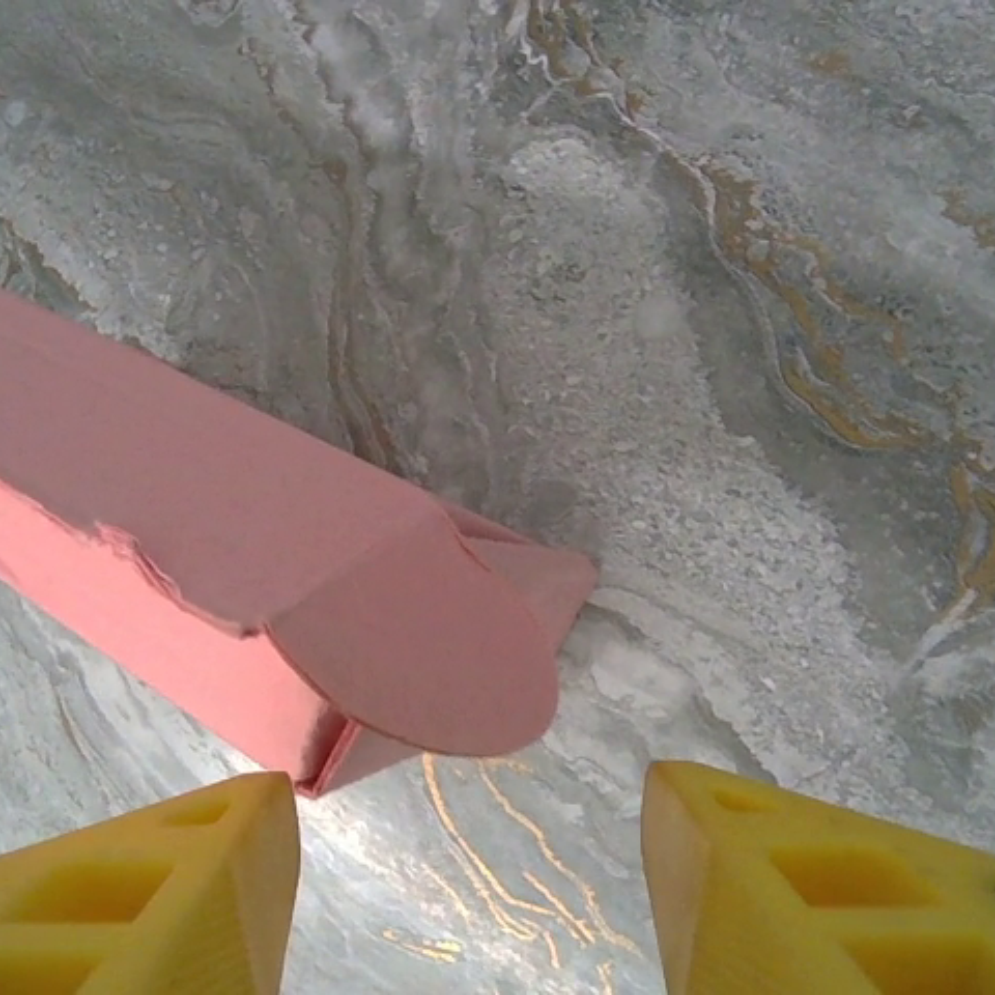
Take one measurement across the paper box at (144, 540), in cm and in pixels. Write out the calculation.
True span ≈ 4.8 cm
Edges: (95, 648), (214, 390)
Span in pixels = √((214 − 95)² + (648 − 390)²) = 284 px
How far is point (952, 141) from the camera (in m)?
0.19
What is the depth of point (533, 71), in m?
0.23
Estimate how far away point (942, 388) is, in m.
0.18
